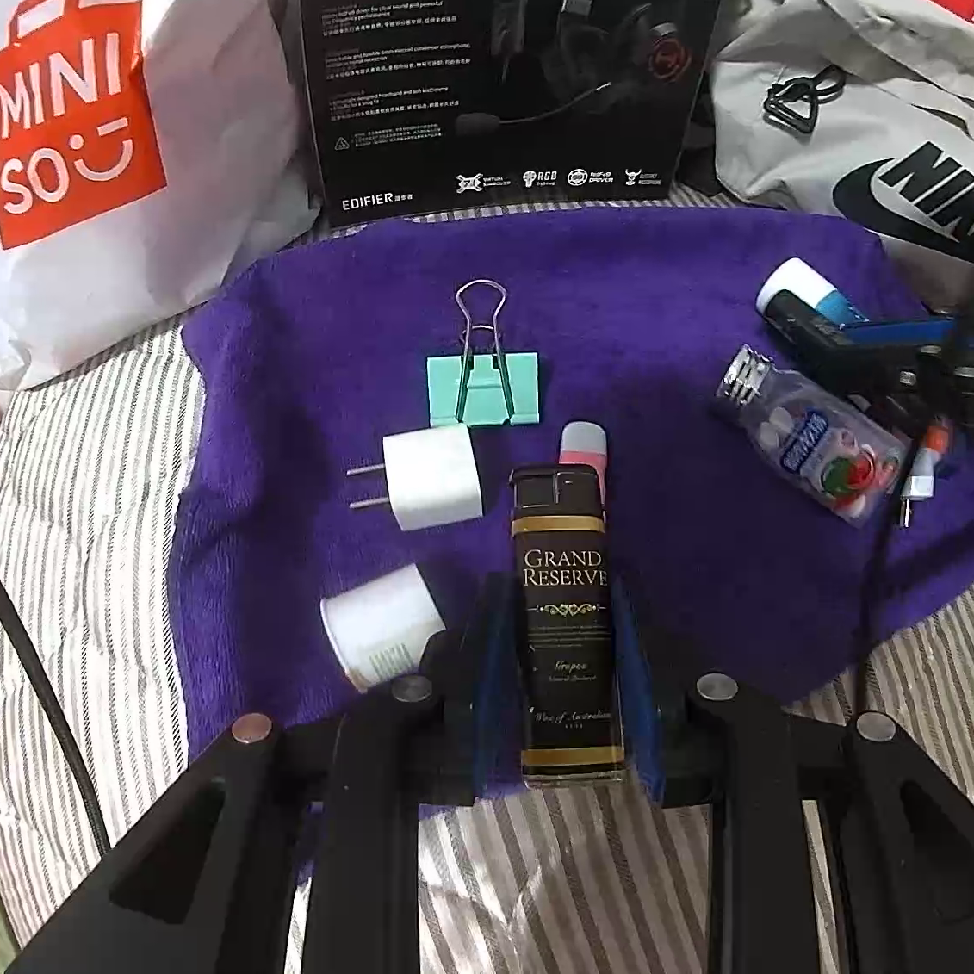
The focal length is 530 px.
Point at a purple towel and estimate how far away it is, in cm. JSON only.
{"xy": [639, 286], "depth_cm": 24.1}
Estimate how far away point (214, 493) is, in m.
0.133
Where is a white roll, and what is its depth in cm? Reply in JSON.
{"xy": [381, 626], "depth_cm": 12.9}
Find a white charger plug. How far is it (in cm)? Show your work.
Position in the image: (432, 480)
Endpoints: (402, 433), (422, 529)
Size in the image = √((422 - 402)² + (529 - 433)²) = 98 px
True size ≈ 3.1 cm
Depth = focal length × true size / size in the image = 530 × 3.1 / 98 = 16.8 cm
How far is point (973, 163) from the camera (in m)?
0.197
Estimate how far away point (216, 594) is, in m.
0.120
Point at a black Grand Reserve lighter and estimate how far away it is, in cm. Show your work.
Position in the image: (567, 613)
Endpoints: (520, 605), (610, 600)
Size in the image = √((610 - 520)² + (605 - 600)²) = 90 px
True size ≈ 2.0 cm
Depth = focal length × true size / size in the image = 530 × 2.0 / 90 = 11.8 cm
